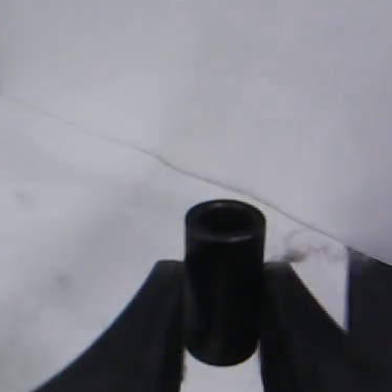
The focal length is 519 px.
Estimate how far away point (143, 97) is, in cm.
75.0
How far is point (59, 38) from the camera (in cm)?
74.3
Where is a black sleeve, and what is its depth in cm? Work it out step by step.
Pixel: (222, 262)
Opposite edges: (225, 199), (225, 366)
Span in pixels = 366 - 199 = 167 px
Physical span ~ 3.6 cm
Distance = focal length * physical span / span in pixels = 519 * 3.6 / 167 = 11.2 cm
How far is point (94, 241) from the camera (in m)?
0.596
